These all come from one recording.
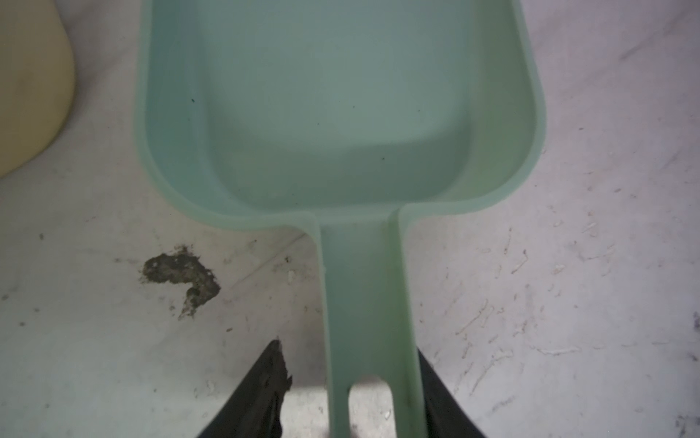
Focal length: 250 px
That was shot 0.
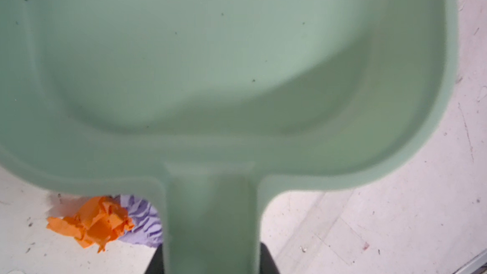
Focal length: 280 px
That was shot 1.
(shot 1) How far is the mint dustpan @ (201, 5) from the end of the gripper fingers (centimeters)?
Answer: about 8.2 centimeters
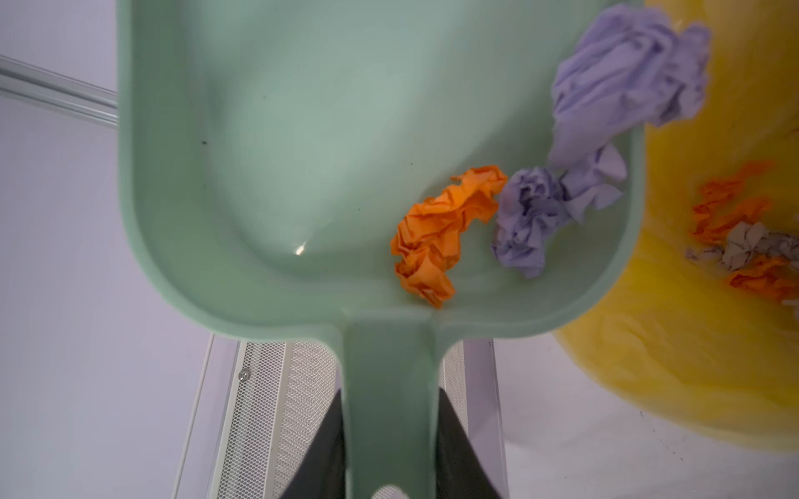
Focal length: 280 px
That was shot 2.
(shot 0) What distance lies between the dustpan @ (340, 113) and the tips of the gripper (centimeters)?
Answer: about 9.5 centimeters
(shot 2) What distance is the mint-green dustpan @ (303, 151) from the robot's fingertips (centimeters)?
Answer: about 8.6 centimeters
